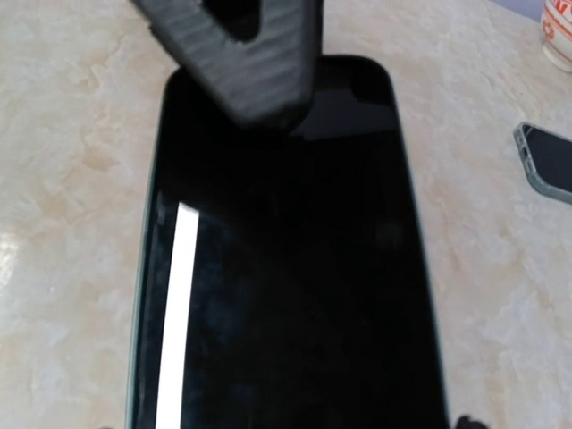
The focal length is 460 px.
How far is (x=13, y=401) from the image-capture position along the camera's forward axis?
0.166 meters

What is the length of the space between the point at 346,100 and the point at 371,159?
0.076 feet

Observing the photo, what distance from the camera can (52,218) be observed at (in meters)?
0.216

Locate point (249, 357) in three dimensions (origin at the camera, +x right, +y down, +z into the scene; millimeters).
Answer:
(-7, 32, 99)

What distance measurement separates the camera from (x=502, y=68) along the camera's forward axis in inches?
17.12

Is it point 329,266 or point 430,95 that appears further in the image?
point 430,95

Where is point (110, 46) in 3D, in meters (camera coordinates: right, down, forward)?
(-0.119, -0.117, 0.295)

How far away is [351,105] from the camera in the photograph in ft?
0.444

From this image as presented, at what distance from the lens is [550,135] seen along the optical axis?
37.1 centimetres

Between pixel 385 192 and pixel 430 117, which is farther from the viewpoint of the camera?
pixel 430 117

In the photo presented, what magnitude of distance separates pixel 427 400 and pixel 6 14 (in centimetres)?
35.7

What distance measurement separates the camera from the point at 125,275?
21.1cm

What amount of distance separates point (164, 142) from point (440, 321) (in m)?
0.188

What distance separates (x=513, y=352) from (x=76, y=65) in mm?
328

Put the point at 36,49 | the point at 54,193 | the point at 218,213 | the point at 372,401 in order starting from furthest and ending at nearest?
1. the point at 36,49
2. the point at 54,193
3. the point at 218,213
4. the point at 372,401

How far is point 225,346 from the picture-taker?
10.1 cm

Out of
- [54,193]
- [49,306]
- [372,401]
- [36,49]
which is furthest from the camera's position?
[36,49]

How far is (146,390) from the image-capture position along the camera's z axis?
9.5cm

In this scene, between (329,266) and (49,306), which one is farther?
(49,306)

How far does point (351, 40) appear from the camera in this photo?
0.376 meters

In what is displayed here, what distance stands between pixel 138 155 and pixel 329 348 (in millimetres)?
187

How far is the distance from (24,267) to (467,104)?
0.355 meters

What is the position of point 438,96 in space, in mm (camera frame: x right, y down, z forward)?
(132, -100, 367)
